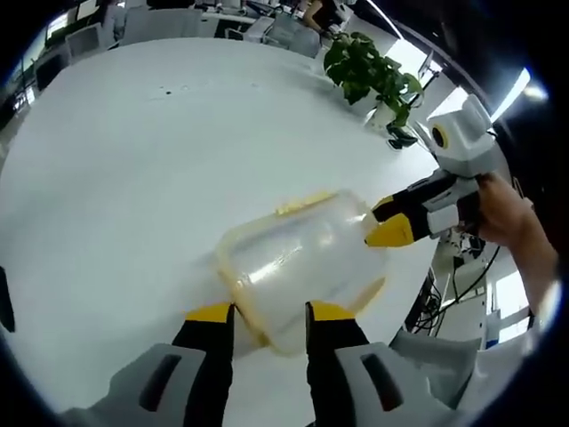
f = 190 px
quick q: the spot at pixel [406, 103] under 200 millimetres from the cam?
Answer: no
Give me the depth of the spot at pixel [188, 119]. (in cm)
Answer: 25 centimetres
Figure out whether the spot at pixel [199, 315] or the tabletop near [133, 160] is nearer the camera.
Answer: the spot at pixel [199, 315]
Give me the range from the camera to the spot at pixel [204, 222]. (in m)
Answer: 0.19 metres
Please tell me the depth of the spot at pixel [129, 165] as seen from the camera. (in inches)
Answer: 7 inches
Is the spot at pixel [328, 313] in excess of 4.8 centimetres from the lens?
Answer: yes
